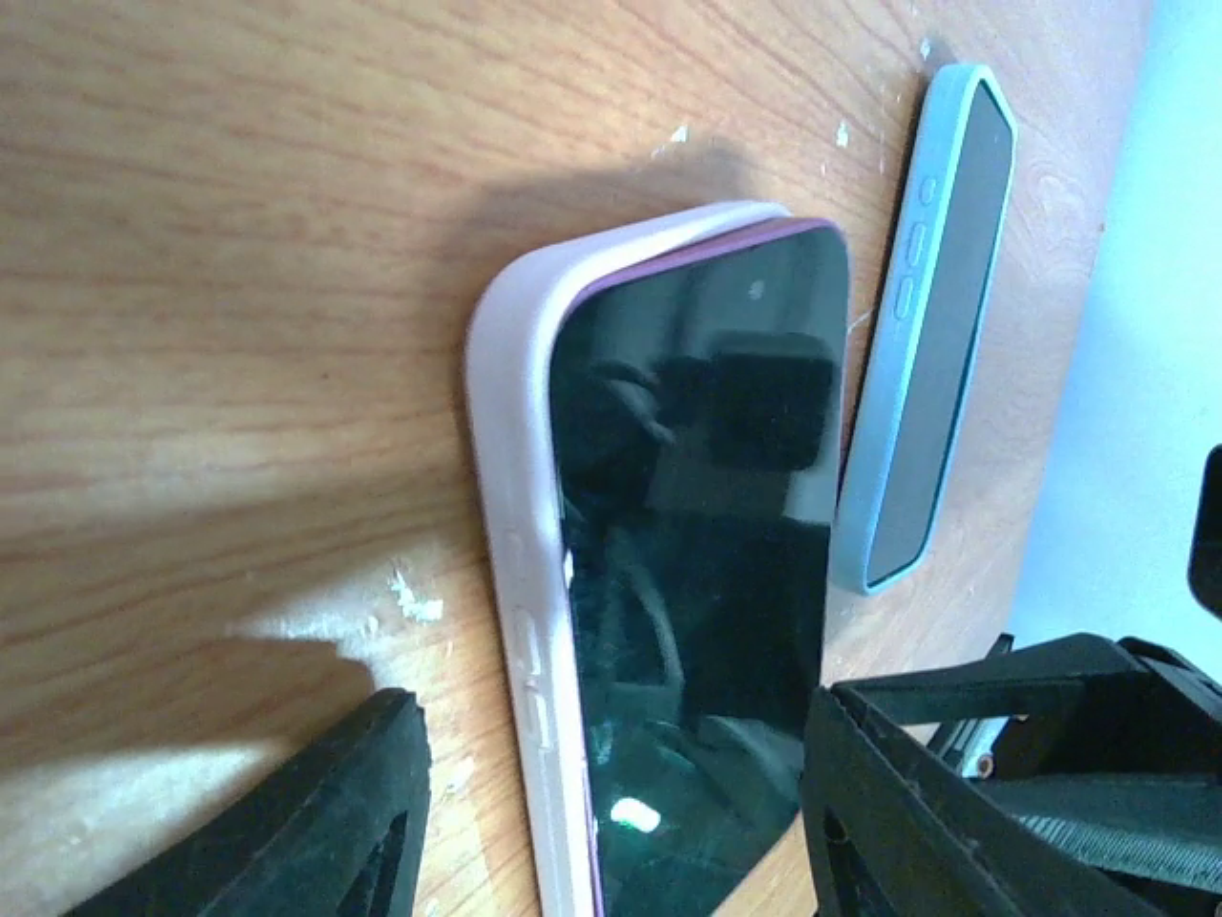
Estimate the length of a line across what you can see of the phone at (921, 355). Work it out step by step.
Real size: about 14.8 cm
Opposite edges: (870, 593), (984, 68)
Size in the image = sqrt((984 - 870)^2 + (593 - 68)^2) = 537 px
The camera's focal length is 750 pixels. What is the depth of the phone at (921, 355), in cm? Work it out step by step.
Distance from the camera = focal length * real size / size in the image = 750 * 14.8 / 537 = 20.7 cm
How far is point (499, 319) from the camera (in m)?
0.086
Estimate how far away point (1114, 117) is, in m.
0.496
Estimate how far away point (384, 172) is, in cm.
7.9
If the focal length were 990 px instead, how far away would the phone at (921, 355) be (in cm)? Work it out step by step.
Distance from the camera = focal length * real size / size in the image = 990 * 14.8 / 537 = 27.3 cm
